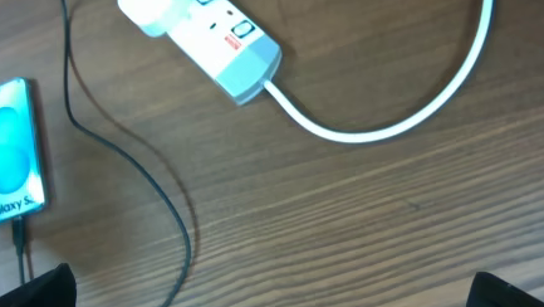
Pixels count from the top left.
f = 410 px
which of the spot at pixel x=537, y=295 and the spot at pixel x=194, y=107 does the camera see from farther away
spot at pixel x=194, y=107
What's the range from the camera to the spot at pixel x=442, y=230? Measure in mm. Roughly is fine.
340
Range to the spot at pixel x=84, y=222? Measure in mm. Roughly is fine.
396
